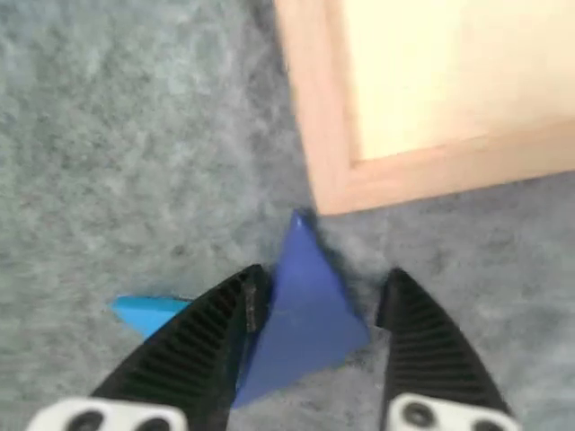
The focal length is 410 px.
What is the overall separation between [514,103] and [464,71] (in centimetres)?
1.6

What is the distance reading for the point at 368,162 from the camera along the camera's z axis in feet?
0.34

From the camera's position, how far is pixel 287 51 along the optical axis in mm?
90

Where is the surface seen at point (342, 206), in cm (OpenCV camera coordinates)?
(1.5, -0.1, 10.2)

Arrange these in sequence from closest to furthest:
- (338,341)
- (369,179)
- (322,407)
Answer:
(369,179) < (338,341) < (322,407)

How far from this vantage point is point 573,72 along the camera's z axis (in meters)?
0.10

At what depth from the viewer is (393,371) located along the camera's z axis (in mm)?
87

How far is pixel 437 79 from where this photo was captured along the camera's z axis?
97 mm

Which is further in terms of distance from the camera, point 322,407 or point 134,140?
point 322,407

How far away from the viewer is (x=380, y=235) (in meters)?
0.12

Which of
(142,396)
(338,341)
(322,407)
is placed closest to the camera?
(142,396)

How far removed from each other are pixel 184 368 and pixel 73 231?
5.2 centimetres

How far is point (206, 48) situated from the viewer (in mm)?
93

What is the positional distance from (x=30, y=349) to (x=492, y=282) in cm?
14.7

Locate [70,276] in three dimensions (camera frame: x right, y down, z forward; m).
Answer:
(-0.061, 0.019, 0.118)

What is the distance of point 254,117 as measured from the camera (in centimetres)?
10.0

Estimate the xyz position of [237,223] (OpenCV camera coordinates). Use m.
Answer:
(-0.013, 0.004, 0.114)

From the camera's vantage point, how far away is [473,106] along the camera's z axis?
100 millimetres

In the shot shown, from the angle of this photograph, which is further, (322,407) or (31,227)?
(322,407)

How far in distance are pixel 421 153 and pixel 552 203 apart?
45mm

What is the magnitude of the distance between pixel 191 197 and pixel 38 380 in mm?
86

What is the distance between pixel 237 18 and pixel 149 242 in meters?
0.06
